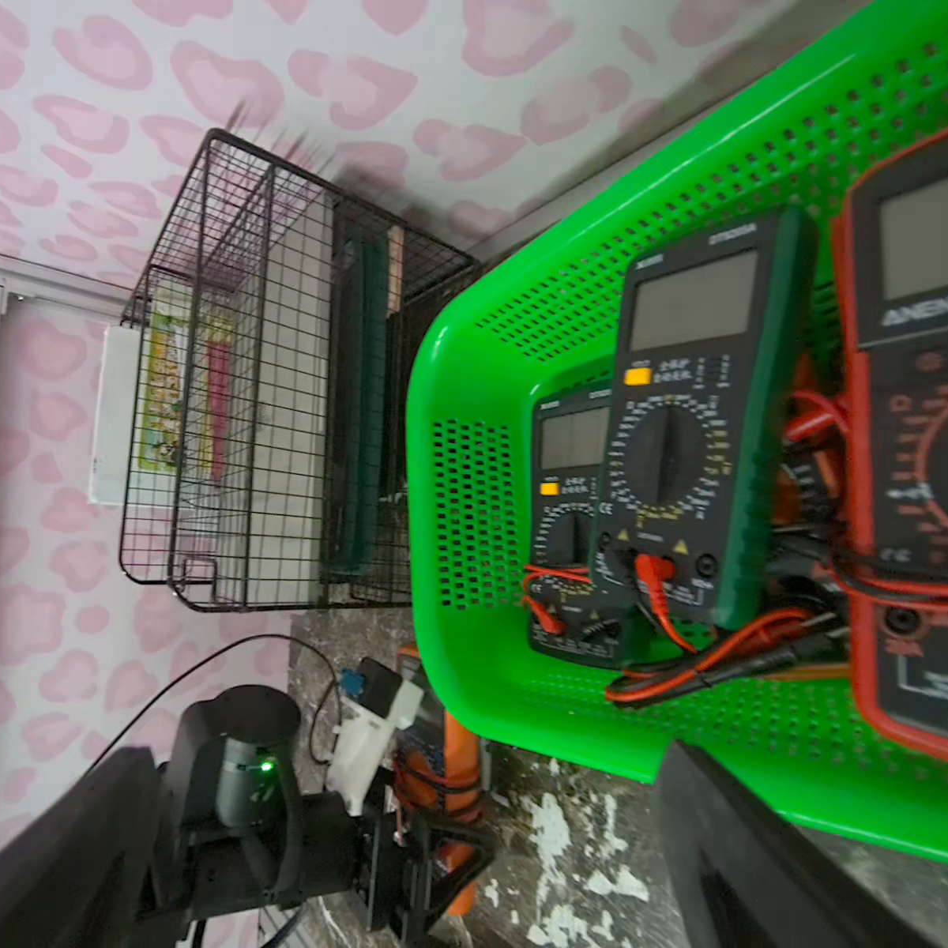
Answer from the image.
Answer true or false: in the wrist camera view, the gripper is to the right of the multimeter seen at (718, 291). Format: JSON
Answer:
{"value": "false"}
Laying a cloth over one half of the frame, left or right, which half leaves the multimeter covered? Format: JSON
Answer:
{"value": "right"}
